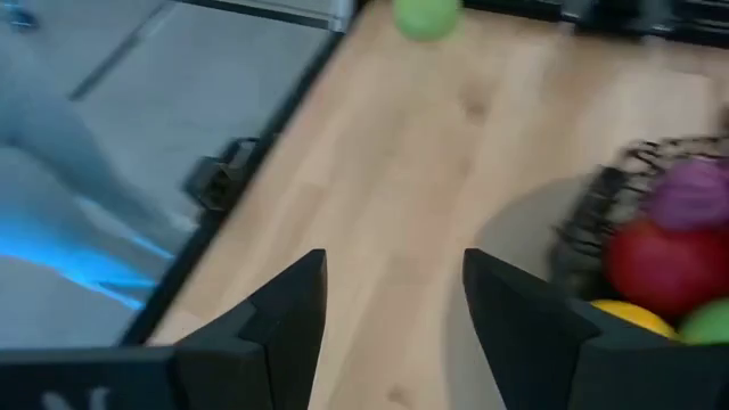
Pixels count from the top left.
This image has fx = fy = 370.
> How much left-right adjustment before the fingers are lined up with the basket at column 668, row 232 (cm)?
right: 22 centimeters
> How deep is the basket at column 668, row 232 relative to the fingertips, in the gripper's pointing direction (cm)?
15 centimeters
